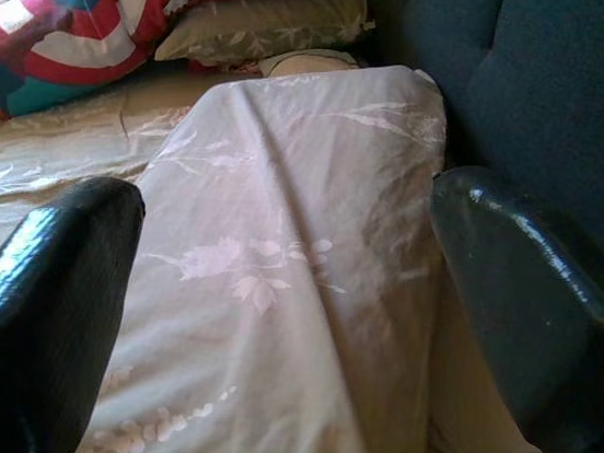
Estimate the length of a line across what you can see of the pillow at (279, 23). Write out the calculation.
Real span ≈ 38.6 cm
Edge pixels: (162, 42), (365, 10)
Apparent span = sqrt((365 - 162)^2 + (42 - 10)^2) = 206 px
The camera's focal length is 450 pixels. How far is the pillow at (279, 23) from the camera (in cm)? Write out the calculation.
Depth = focal length * real span / apparent span = 450 * 38.6 / 206 = 84.3 cm
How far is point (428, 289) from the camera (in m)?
0.382
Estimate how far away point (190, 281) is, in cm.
38.4
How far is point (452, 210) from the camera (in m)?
0.090
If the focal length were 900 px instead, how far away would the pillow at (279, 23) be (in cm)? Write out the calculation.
Depth = focal length * real span / apparent span = 900 * 38.6 / 206 = 168.6 cm
